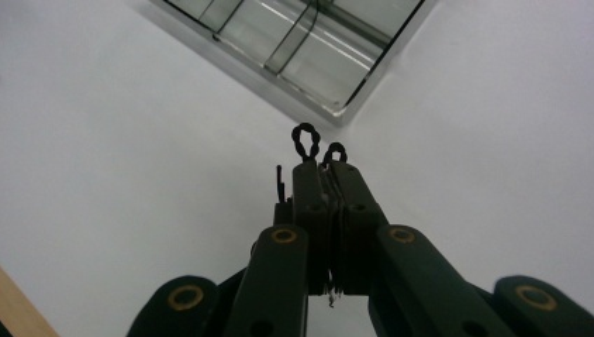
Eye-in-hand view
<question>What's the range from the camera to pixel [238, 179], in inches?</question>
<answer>8.4</answer>
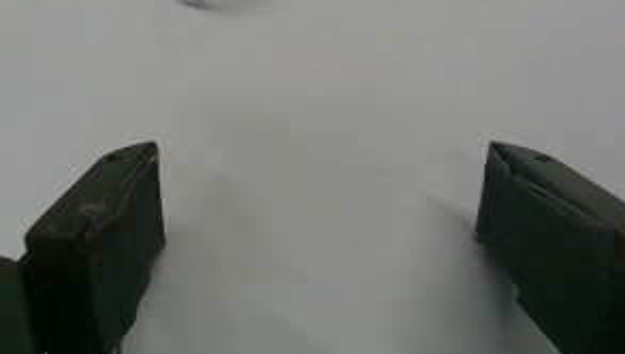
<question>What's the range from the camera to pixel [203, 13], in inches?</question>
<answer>6.0</answer>
